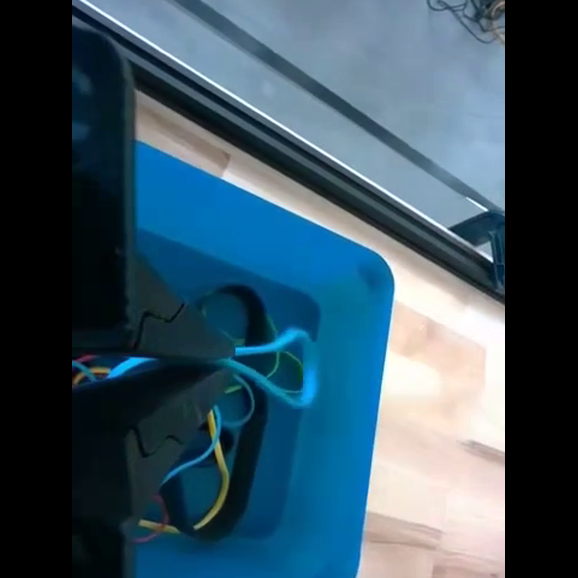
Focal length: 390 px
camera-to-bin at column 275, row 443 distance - 24 centimetres
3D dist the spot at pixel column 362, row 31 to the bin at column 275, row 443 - 206 centimetres
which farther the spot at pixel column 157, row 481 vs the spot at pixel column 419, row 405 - The spot at pixel column 419, row 405
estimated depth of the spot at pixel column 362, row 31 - 185 centimetres
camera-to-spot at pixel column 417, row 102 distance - 189 centimetres
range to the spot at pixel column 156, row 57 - 27 centimetres
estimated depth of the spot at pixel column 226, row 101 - 29 centimetres
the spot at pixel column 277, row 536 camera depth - 22 centimetres
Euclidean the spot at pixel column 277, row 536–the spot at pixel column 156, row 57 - 32 centimetres
